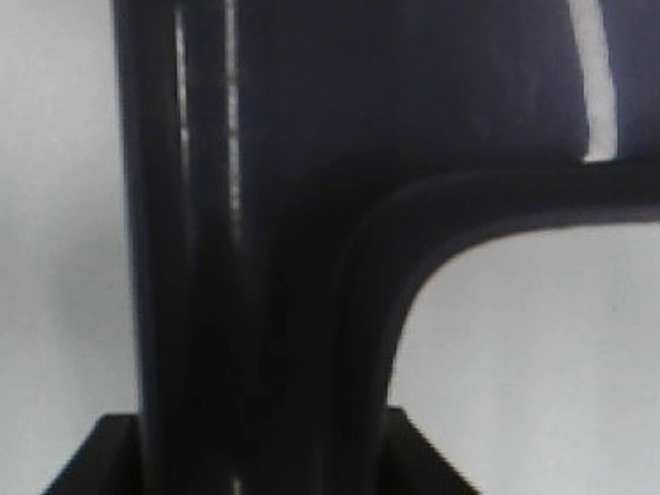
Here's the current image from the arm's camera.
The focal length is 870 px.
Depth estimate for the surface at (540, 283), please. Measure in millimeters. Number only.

182

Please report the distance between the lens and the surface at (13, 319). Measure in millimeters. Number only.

167

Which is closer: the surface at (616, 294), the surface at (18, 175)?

surface at (18, 175)

